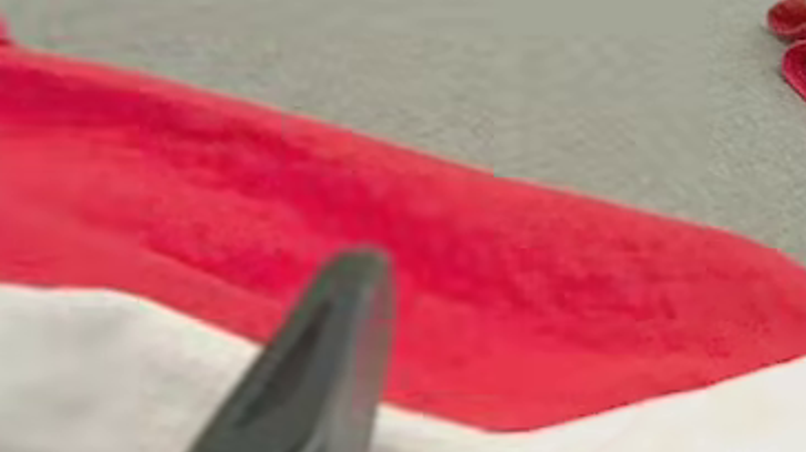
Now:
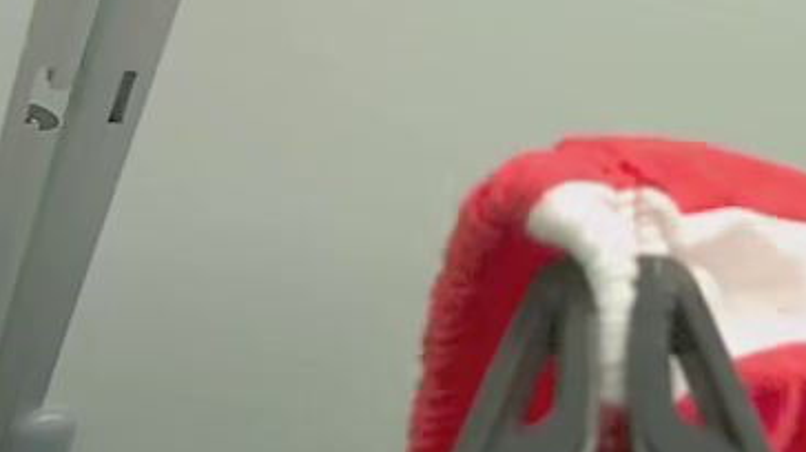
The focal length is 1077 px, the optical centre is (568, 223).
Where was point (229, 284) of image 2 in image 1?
out of view
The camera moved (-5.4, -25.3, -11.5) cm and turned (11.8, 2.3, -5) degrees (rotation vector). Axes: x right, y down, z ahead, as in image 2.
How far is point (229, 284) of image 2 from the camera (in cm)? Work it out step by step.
Match in image 1: out of view, so can't triangulate
Estimated depth: about 74.3 cm
